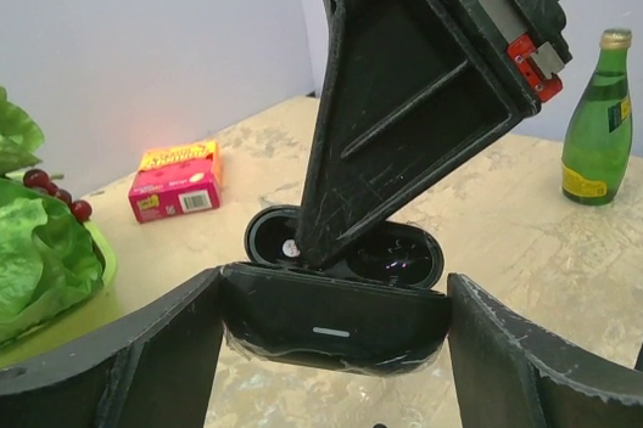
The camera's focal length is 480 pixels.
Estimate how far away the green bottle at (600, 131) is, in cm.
50.2
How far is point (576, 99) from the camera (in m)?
0.685
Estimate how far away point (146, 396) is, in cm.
9.2
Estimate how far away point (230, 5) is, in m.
0.796
